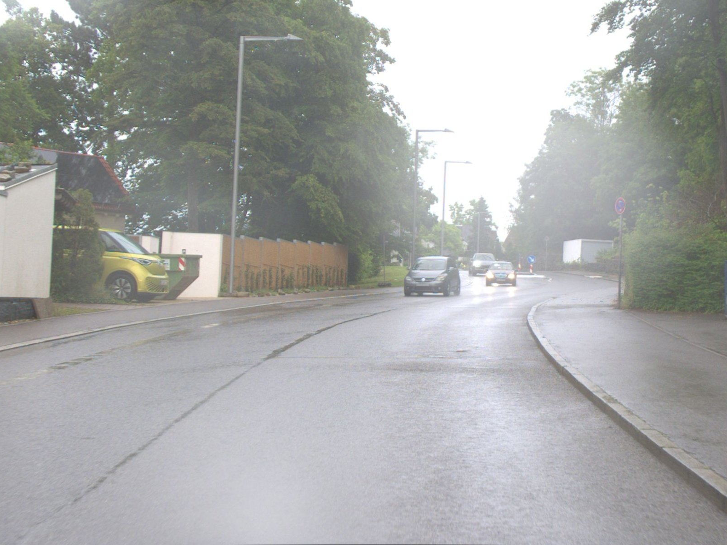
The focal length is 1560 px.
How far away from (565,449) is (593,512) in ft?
9.51

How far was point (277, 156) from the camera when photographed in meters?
66.3

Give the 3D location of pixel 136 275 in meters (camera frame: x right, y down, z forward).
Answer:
(-5.69, 0.09, 39.00)

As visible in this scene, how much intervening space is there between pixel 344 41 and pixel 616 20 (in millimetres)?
22435

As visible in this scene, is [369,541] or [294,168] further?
[294,168]

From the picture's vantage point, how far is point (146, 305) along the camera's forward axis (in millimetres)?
35505

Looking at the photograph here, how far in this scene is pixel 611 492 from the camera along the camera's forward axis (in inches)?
392

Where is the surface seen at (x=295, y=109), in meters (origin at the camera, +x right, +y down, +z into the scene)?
(-2.69, -6.39, 61.29)

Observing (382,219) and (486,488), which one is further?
(382,219)

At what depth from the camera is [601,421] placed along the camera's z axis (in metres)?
13.7

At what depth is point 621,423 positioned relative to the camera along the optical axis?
13.7 meters

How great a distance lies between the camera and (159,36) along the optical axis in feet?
206

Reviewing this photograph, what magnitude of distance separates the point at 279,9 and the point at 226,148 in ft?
20.8

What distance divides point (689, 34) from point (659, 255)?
376 inches

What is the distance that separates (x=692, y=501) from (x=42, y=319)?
772 inches

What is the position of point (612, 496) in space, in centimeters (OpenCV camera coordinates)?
(155, 138, 970)

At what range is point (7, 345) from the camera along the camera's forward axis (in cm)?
2152

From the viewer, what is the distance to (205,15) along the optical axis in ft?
206

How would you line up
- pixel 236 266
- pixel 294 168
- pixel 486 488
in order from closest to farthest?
pixel 486 488 → pixel 236 266 → pixel 294 168

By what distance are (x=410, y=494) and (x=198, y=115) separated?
5409cm

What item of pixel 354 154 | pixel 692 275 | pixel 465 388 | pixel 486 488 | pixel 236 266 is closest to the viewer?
pixel 486 488

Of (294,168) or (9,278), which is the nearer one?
(9,278)

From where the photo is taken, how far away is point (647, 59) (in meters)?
42.9
